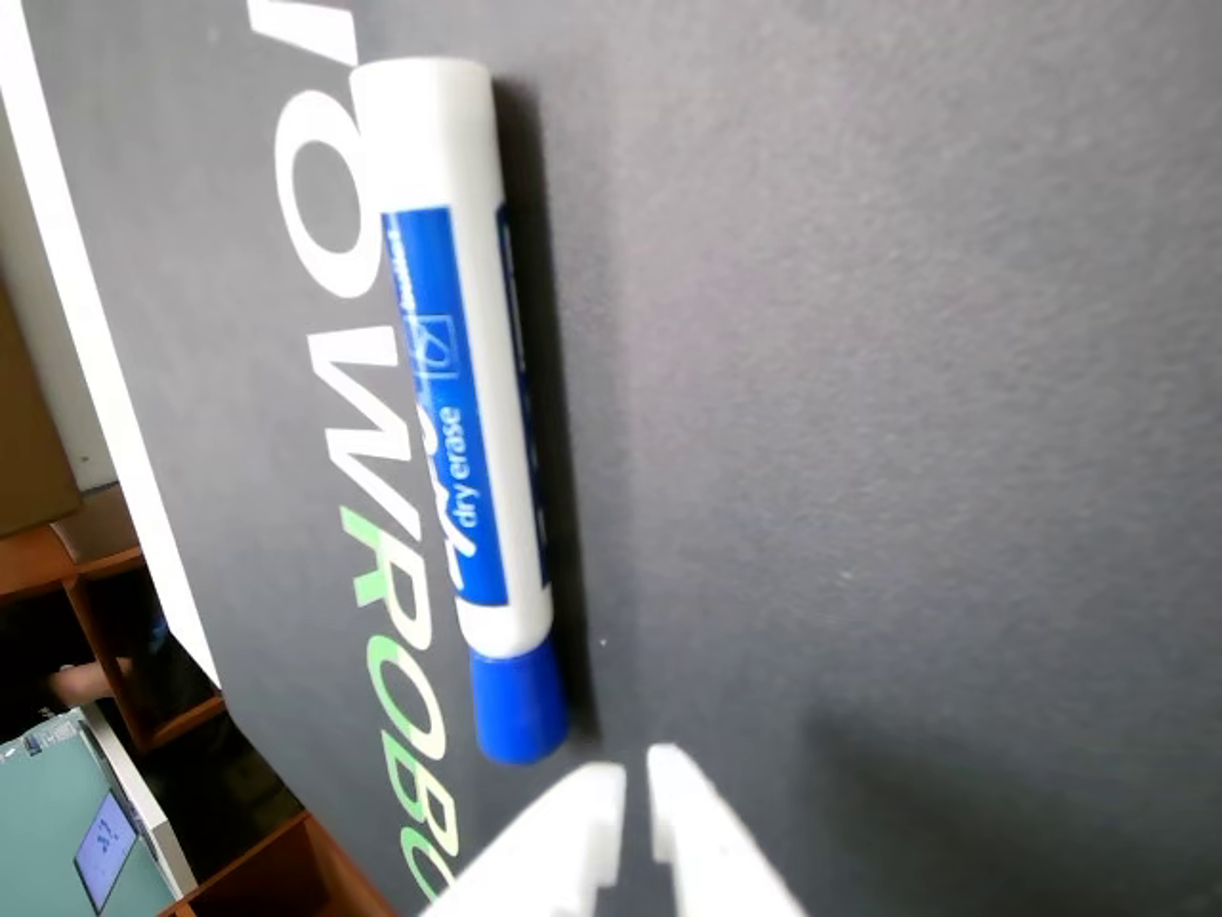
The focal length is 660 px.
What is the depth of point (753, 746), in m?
0.10
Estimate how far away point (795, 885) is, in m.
0.11
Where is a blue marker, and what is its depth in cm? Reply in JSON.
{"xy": [470, 383], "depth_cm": 9.9}
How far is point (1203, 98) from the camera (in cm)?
4.9
